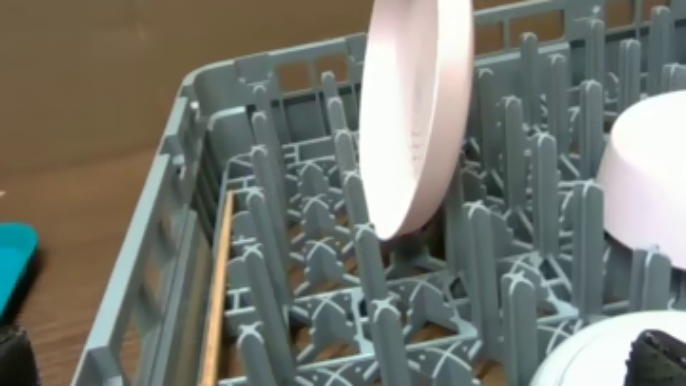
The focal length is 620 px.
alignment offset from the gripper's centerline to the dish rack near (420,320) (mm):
right 49 / down 159
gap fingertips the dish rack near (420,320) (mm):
254
